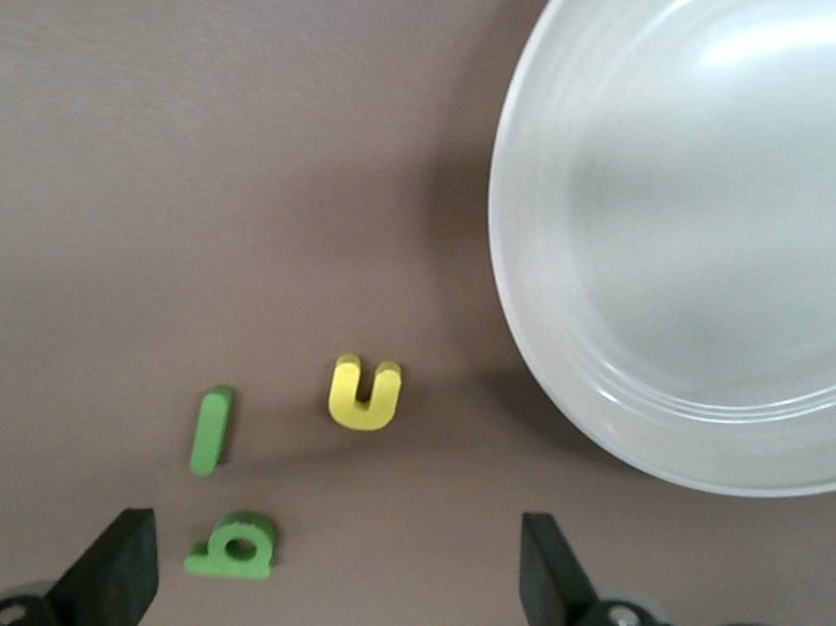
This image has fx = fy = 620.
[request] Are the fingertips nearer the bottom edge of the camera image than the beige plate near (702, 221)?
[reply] yes
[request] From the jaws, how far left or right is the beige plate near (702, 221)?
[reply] right: 11.4 centimeters
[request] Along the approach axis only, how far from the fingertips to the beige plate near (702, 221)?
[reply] 4.5 centimeters
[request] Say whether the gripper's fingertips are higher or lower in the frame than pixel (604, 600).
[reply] higher
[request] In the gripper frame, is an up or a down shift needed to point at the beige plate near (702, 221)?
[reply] up
